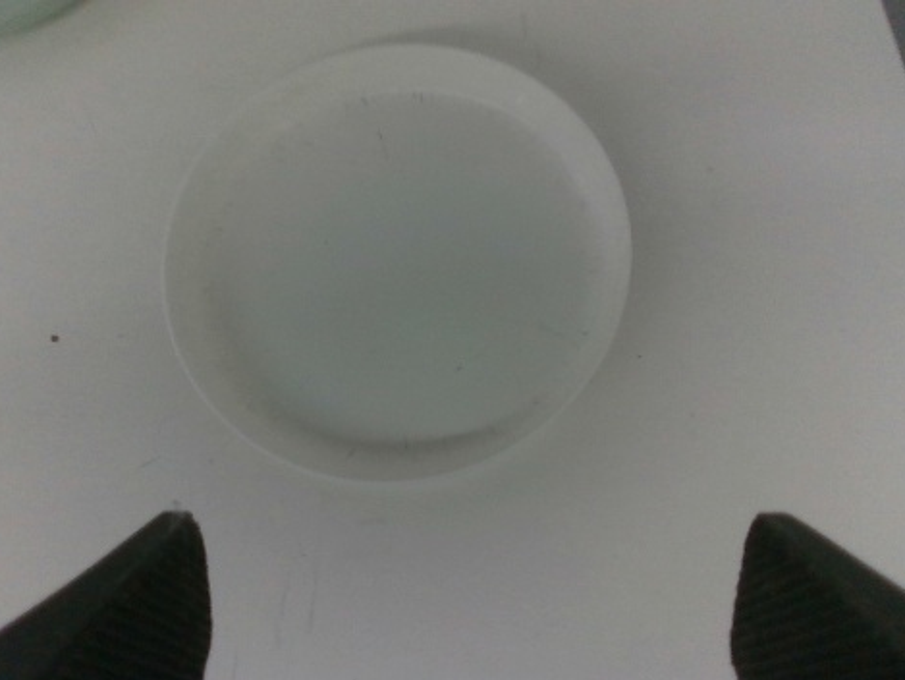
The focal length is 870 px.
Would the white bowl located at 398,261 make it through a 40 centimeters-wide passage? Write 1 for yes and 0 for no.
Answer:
1
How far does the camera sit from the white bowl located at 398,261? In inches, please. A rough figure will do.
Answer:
15 inches
